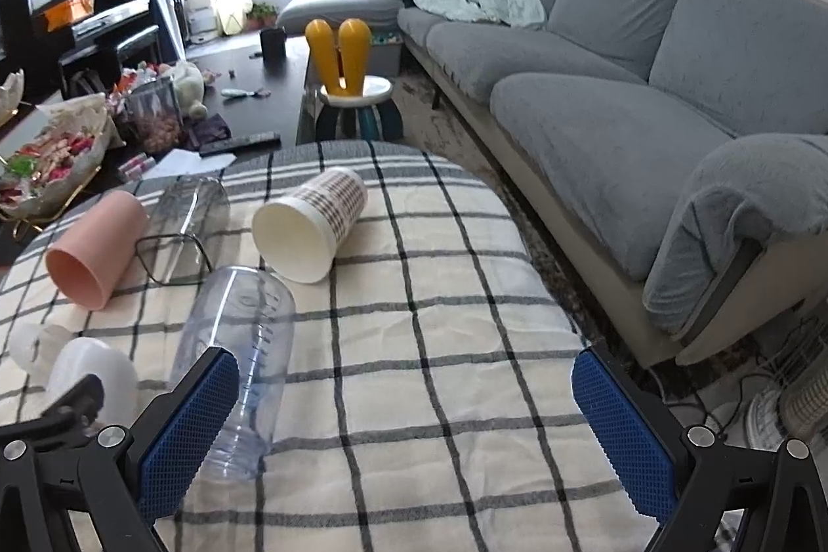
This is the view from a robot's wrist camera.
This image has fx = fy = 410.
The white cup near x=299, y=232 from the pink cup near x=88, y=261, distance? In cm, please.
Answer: ~18.6 centimeters
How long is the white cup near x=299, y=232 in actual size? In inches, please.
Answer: Best guess, 4.0 inches.
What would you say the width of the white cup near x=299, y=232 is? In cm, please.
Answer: It's about 6.0 centimeters across.
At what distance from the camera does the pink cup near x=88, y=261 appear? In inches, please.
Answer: Its depth is about 10.1 inches.
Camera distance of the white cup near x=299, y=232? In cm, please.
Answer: The white cup near x=299, y=232 sits about 29.2 centimeters away.
